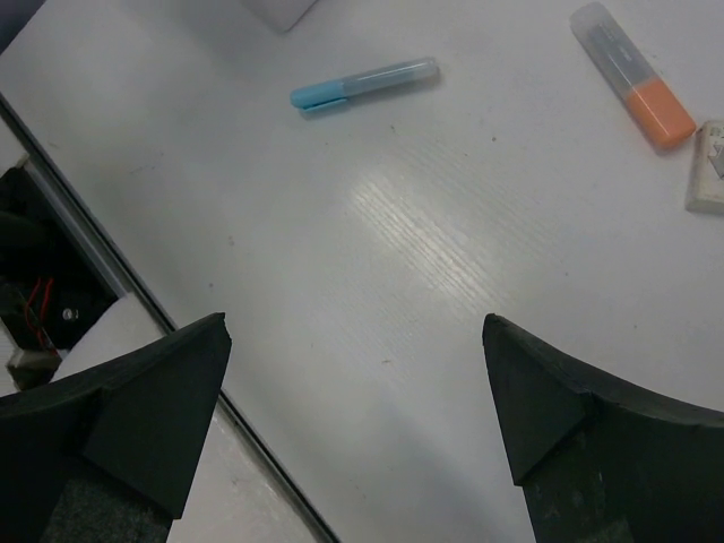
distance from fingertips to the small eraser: 25.2 centimeters.
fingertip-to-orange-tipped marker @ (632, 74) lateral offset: Right: 17.6 centimeters.
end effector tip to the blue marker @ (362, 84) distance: 25.3 centimeters.
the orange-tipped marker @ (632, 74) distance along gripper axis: 20.3 centimeters.
